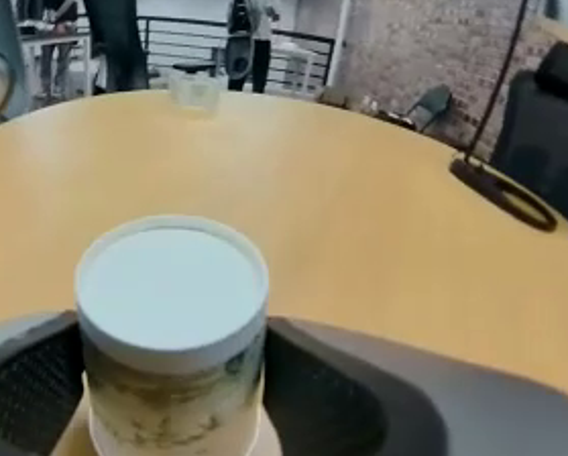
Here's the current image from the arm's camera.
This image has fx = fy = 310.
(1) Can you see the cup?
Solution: Yes
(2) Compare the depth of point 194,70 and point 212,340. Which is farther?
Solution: Point 194,70
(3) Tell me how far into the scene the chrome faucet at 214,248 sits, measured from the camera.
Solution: Not in the image
